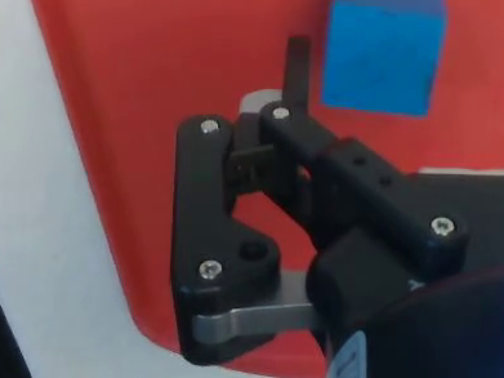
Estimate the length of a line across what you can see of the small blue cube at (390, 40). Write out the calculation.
True span: about 4.5 cm
Edge pixels: (328, 33), (441, 46)
Span in the image = sqrt((441 - 328)^2 + (46 - 33)^2) = 114 px
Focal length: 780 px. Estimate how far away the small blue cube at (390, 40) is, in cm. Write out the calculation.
Depth = focal length * true span / span in the image = 780 * 4.5 / 114 = 30.8 cm
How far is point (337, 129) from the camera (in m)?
0.414
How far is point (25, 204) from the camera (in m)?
0.456
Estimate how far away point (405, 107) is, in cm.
32.8
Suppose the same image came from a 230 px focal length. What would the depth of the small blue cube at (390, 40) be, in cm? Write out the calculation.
Depth = focal length * true span / span in the image = 230 * 4.5 / 114 = 9.1 cm
